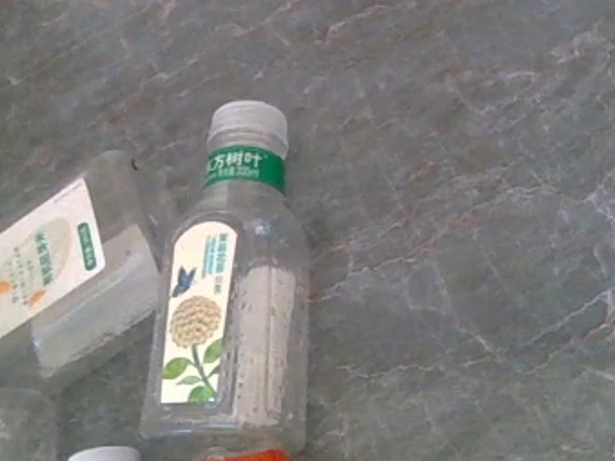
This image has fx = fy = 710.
Is the straight-line separation between the colourful label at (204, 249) and the gripper's fingertips more than 46 cm? (yes/no)
Answer: no
To reach the colourful label, which vertical direction in the picture must the bottle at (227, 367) travel?
Answer: up
Should the robot shift its gripper right or left to make more space between the gripper and the bottle?
Answer: right
